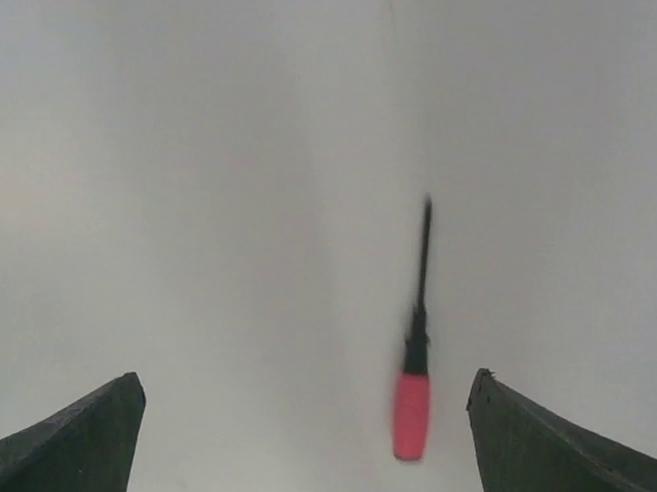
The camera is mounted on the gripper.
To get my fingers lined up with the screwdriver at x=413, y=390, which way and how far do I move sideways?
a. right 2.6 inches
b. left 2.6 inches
a. right 2.6 inches
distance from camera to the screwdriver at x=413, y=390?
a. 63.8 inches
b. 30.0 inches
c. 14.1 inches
c. 14.1 inches
